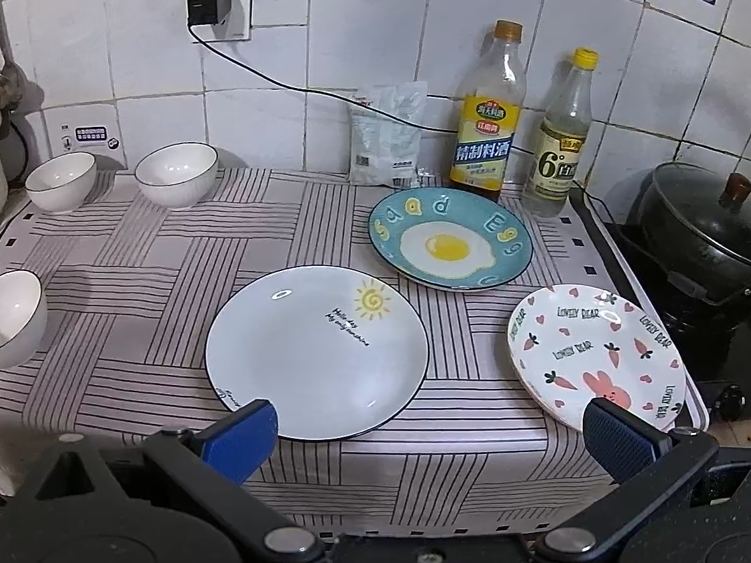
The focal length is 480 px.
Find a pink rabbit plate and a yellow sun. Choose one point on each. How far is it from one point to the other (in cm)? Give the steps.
Pink rabbit plate: at (579, 344), depth ≈ 48.9 cm
Yellow sun: at (370, 304), depth ≈ 47.5 cm
Difference in the image plane ≈ 22.3 cm
Depth difference = 48.9 − 47.5 = 1.4 cm
Distance = √(difference in the image plane² + depth difference²) = √(22.3² + 1.4²) = 22.3 cm
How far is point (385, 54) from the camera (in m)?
0.574
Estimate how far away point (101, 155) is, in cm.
60.4
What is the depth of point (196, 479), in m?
0.070
